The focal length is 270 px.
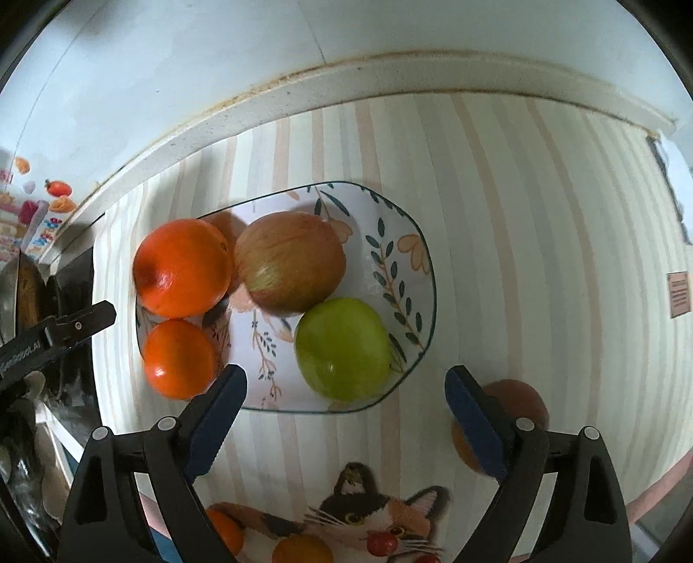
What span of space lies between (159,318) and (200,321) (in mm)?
57

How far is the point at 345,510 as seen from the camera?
174 millimetres

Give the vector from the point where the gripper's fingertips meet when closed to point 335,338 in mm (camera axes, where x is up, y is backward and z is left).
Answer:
(14, -5, 5)

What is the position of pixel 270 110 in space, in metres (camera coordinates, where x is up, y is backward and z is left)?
(0.186, -0.219, 0.076)

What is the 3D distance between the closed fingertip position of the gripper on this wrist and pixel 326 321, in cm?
2.6

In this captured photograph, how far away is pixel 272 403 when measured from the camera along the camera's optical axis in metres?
0.17

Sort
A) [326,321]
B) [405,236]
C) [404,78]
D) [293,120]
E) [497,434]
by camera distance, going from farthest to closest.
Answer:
[293,120] → [404,78] → [405,236] → [326,321] → [497,434]

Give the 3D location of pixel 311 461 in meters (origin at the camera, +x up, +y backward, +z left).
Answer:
(-0.136, -0.187, 0.027)

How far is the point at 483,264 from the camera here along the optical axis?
0.576 ft

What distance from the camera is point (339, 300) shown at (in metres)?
0.14

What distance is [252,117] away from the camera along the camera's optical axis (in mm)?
224

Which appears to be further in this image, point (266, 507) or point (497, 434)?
point (266, 507)

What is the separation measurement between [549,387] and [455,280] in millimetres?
116

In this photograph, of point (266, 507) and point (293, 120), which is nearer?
point (266, 507)

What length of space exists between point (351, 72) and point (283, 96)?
7.0 cm

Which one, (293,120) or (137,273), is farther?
(293,120)

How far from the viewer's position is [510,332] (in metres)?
0.17

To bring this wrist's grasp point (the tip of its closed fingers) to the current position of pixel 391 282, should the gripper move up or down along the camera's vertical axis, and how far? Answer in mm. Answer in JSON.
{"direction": "up", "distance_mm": 44}

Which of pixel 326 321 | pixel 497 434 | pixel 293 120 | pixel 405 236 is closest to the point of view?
pixel 497 434

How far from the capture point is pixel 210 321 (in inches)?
8.39

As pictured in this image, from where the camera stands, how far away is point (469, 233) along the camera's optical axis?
180 millimetres

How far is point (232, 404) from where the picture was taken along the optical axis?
9.4 centimetres

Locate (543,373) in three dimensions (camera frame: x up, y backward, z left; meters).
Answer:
(-0.060, -0.154, -0.150)

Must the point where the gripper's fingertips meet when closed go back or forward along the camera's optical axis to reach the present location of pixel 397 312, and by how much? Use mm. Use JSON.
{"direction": "forward", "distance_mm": 43}

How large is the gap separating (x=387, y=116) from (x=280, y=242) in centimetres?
16.9

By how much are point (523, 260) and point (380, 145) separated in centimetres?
15.0

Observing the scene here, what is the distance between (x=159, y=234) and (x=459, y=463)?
0.28 metres
